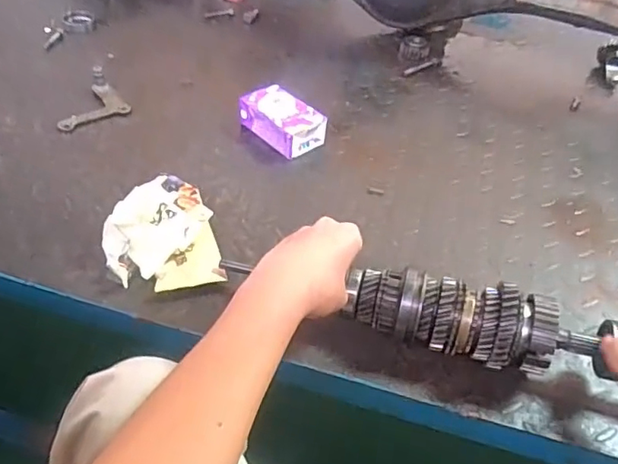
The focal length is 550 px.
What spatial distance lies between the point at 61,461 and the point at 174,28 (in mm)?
769

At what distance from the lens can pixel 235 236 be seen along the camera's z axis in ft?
2.00

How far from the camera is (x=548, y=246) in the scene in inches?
25.03

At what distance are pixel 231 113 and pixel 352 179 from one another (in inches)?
8.34

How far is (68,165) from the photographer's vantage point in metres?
0.67

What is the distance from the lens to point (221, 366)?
0.35m

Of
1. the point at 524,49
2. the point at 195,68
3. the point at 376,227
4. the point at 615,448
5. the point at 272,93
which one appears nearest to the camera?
the point at 615,448

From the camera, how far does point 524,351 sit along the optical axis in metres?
0.47

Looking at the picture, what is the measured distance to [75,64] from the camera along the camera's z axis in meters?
0.84

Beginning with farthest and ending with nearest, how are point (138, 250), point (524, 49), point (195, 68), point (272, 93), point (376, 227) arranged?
point (524, 49) → point (195, 68) → point (272, 93) → point (376, 227) → point (138, 250)

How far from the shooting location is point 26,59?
2.762 feet

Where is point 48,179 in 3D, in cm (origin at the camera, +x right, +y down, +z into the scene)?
(-30.6, -6.1, 65.4)

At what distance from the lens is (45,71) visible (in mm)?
818

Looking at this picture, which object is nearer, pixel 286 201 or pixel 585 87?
pixel 286 201

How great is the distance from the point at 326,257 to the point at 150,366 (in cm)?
15.5

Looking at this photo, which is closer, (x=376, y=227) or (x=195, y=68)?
(x=376, y=227)

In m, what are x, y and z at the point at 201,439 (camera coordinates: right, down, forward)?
(-0.062, 0.120, 0.324)

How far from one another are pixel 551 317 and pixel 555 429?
9.7 centimetres

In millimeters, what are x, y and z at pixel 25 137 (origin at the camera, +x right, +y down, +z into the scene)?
(-361, -121, 710)

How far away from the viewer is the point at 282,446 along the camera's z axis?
2.527ft

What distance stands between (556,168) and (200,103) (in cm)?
50.5

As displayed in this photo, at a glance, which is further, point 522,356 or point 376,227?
point 376,227

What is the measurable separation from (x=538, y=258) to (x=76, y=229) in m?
0.51
